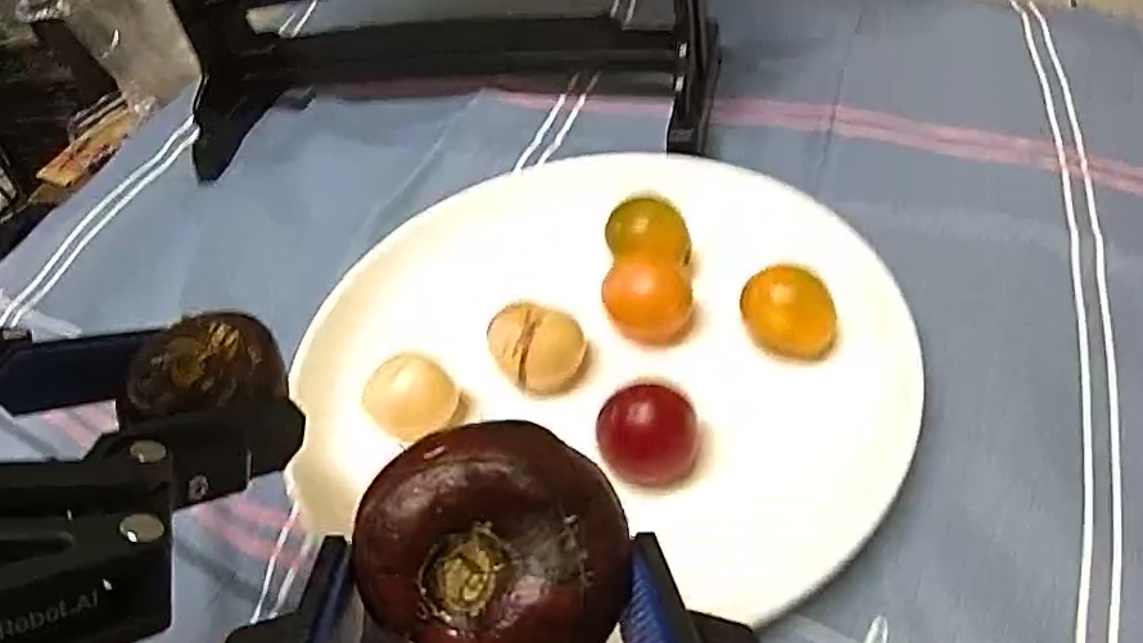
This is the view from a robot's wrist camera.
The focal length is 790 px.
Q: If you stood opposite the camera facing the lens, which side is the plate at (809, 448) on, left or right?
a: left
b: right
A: a
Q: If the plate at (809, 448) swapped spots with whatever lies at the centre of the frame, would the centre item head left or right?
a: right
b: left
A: a
